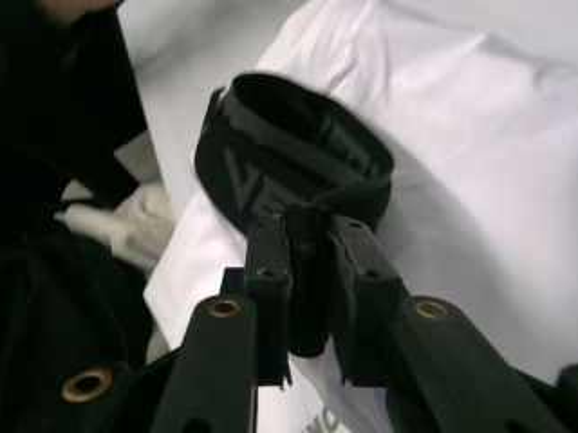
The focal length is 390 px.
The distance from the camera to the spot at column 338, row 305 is 83 millimeters.
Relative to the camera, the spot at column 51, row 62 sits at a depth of 353 millimeters.
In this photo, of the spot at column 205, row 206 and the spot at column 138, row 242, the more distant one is the spot at column 138, row 242.
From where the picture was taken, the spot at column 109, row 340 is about 287 millimeters away.
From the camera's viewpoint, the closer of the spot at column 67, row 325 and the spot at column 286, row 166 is the spot at column 286, row 166.
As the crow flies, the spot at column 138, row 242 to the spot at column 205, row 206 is 147 millimeters.
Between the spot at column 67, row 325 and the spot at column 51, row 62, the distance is 244 millimeters.
